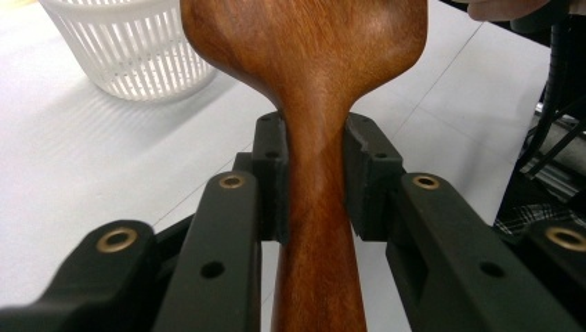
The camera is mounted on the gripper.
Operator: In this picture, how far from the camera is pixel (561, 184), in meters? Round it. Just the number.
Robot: 1.00
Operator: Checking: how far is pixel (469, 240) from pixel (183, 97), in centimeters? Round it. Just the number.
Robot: 27
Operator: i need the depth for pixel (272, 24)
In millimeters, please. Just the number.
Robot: 101
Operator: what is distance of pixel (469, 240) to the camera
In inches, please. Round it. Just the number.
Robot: 2
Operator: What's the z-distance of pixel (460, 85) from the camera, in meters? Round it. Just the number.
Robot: 0.35
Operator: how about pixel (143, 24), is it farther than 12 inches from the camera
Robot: no
